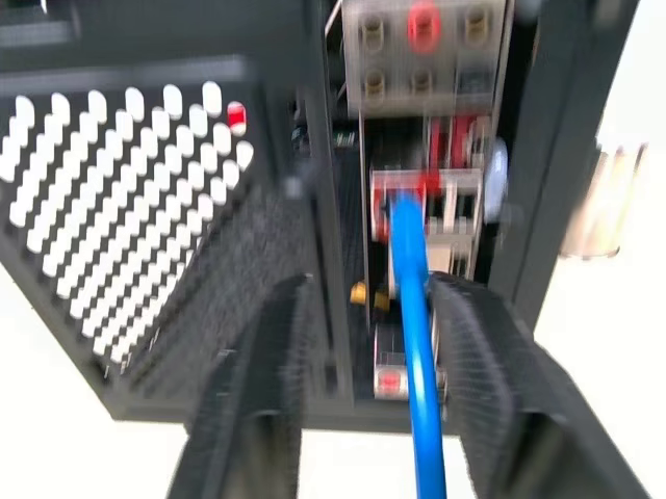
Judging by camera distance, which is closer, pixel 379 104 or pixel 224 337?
pixel 379 104

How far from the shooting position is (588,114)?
0.345ft

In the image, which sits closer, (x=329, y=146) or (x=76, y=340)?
(x=329, y=146)

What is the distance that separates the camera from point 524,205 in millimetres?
122

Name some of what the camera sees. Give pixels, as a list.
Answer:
- blue ethernet cable (415, 300)

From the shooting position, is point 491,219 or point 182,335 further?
point 182,335

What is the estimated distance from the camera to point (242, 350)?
0.229 ft

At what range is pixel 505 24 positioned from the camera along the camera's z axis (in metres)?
0.096

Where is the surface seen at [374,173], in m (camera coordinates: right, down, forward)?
(0.014, -0.023, 0.121)

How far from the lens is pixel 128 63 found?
10.6 centimetres

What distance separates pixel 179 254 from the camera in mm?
143

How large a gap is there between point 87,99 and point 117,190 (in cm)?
2.9

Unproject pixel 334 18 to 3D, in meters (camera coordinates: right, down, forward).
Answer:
(0.002, -0.055, 0.097)

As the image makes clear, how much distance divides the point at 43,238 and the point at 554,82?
0.167 meters

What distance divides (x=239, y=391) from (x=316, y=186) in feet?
0.244

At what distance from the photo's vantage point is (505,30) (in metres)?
0.097

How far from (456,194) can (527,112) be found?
2.9 cm

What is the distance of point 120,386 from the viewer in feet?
0.625
